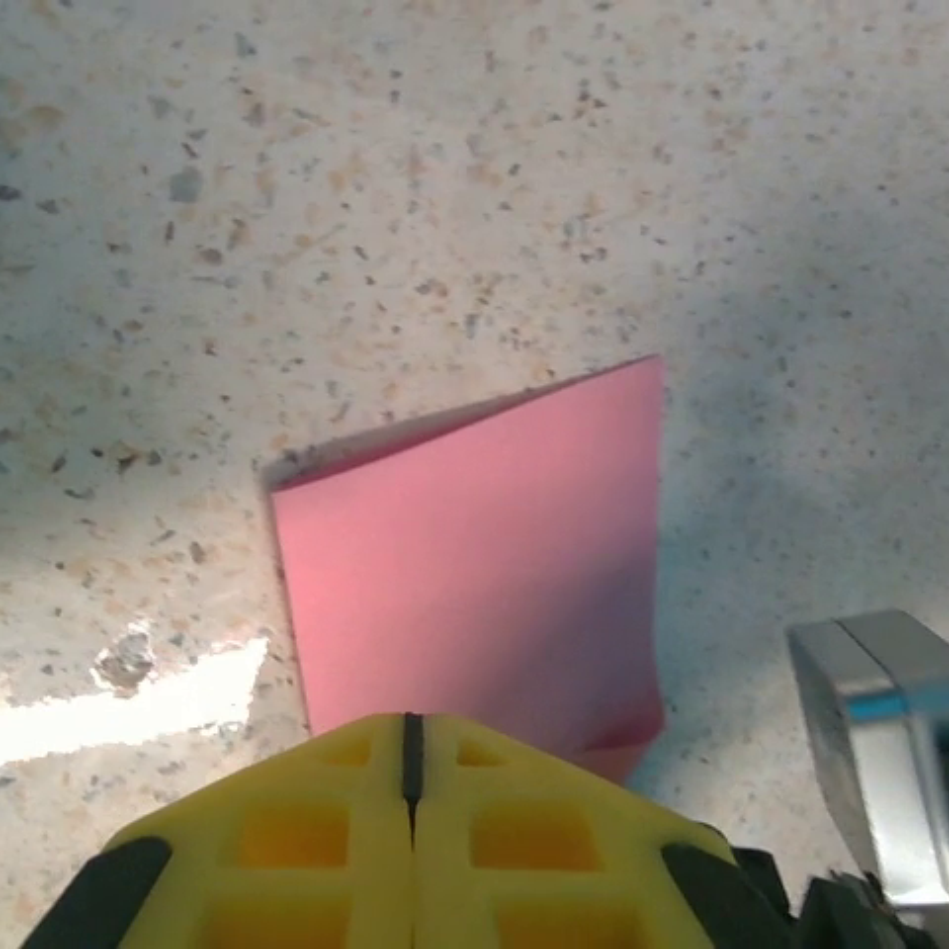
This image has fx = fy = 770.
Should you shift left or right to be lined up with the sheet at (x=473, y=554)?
Pretty sure it's right.
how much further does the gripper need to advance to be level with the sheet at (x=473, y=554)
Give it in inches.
2.5 in or so.
